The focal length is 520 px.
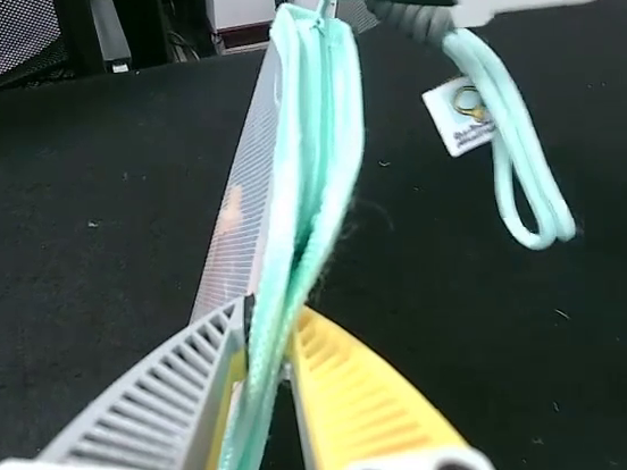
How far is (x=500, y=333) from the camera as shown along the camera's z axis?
328 mm

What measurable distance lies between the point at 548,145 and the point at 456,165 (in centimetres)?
8.4

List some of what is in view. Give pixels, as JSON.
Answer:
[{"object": "small tag", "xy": [464, 118]}]

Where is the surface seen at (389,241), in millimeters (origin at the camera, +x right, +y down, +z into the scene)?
(52, 4, 364)

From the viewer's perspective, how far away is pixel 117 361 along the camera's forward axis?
29.3cm

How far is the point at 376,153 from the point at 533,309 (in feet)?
0.53

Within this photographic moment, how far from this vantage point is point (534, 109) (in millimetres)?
463

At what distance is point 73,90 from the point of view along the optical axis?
433 millimetres

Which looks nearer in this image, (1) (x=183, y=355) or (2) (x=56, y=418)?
(1) (x=183, y=355)

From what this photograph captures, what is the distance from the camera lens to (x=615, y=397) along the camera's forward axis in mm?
310

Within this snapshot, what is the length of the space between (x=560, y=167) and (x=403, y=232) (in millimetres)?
150

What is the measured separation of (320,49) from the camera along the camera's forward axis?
15.4 centimetres

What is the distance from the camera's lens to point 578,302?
347mm

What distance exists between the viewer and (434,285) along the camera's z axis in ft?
1.13

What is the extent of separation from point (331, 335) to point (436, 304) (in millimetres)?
233

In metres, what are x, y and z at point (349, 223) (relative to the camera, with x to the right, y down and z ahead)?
(0.025, -0.009, 0.370)

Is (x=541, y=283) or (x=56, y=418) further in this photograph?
(x=541, y=283)
